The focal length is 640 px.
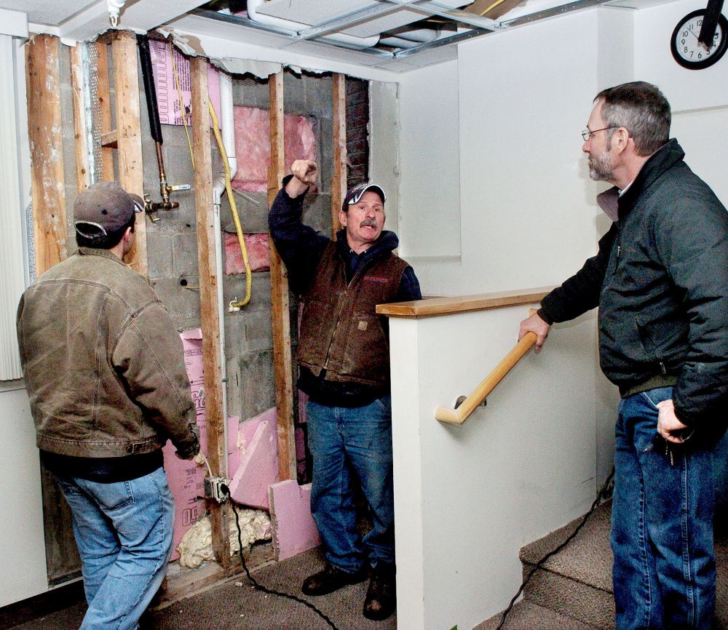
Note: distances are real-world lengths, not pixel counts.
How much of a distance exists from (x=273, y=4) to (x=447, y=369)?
1.47 m

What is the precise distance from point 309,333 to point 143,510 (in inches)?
38.6

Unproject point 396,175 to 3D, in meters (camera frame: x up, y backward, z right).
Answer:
(0.77, -3.50, 0.18)

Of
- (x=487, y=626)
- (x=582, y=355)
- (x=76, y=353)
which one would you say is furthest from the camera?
(x=582, y=355)

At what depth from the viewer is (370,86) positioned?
3.35 metres

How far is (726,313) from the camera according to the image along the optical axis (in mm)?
1437

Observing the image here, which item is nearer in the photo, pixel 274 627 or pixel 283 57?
pixel 274 627

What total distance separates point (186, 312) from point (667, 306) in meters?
1.87

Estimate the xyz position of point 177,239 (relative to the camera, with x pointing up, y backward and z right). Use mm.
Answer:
(314, -2654, -776)

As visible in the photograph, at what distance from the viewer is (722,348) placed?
4.69 feet

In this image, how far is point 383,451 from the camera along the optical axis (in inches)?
100

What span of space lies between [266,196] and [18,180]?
1034 millimetres

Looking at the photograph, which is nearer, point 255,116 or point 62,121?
point 62,121

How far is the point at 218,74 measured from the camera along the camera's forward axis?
8.93 feet

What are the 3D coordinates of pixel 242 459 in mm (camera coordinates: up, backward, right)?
(-666, -2932, -562)

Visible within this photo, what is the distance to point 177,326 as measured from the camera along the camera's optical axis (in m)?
2.68

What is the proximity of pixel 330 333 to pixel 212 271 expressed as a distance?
0.56 meters

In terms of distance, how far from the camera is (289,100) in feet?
9.93

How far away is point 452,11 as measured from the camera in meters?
2.49

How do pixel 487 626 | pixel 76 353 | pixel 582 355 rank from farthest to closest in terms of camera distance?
pixel 582 355 → pixel 487 626 → pixel 76 353

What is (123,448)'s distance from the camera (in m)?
1.86

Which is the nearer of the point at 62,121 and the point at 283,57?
the point at 62,121

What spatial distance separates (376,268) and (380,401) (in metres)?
0.54
